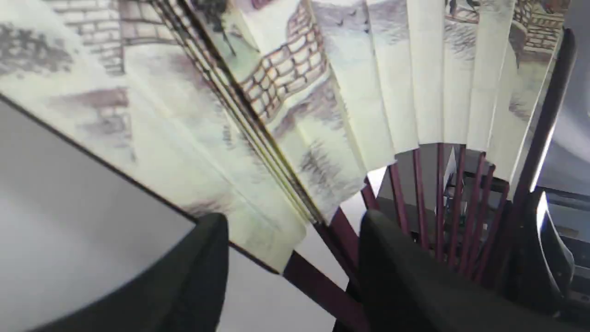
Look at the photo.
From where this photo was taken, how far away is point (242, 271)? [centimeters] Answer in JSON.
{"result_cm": 39.8}
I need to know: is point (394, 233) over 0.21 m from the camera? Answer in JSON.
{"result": false}
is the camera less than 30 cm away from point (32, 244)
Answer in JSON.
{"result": true}
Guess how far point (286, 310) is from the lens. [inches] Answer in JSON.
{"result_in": 19.5}
